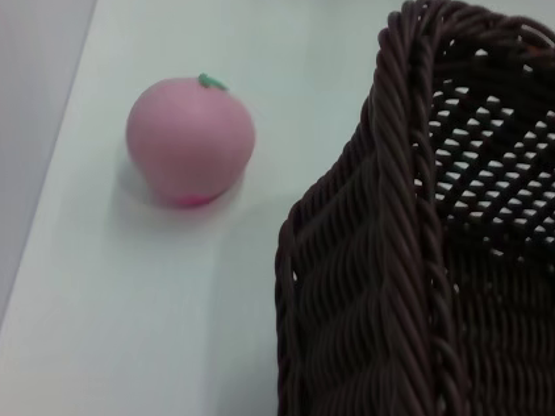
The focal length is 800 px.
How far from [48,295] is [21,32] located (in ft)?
0.43

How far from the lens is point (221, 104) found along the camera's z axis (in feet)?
1.25

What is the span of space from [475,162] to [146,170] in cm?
15.5

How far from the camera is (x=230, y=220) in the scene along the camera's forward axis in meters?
0.41

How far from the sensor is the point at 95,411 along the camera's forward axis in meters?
0.36

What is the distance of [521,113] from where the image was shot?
1.014 feet

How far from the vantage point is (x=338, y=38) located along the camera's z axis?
1.536 feet

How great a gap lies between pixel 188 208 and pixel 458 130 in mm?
152

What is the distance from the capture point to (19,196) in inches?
15.64

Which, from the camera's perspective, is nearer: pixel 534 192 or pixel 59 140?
pixel 534 192

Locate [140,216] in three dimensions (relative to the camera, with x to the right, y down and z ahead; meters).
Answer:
(-0.071, 0.005, 0.412)

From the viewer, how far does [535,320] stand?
1.174 ft

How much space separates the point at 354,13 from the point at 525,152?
0.19 metres

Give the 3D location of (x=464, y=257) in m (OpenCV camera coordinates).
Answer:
(0.083, 0.022, 0.364)

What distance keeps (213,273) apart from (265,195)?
0.167ft

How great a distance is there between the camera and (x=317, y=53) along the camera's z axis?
1.519 ft

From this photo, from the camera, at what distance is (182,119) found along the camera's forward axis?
14.65 inches

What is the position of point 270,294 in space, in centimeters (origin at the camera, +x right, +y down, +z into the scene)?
(-0.4, 4.1, 38.5)

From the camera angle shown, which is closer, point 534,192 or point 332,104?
point 534,192

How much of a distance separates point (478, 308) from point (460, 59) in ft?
0.39
